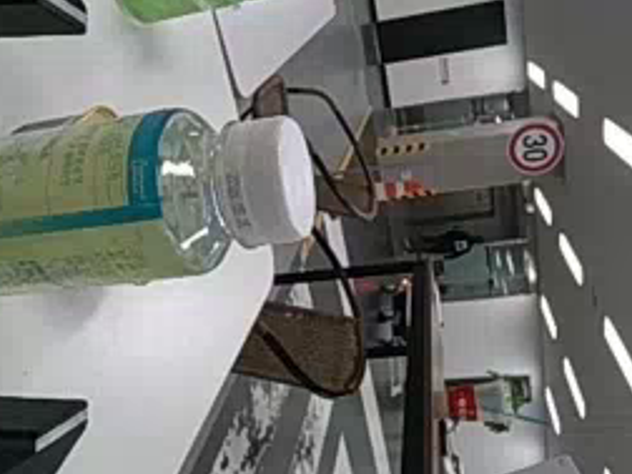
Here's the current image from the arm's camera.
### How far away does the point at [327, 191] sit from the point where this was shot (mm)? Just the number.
1942

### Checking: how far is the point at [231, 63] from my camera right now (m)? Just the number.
0.899

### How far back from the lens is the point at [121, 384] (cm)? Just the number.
37.5

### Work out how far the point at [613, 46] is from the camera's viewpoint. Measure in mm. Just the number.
4650

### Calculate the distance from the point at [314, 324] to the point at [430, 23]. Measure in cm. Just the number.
770.3

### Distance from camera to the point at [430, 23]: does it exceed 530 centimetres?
yes

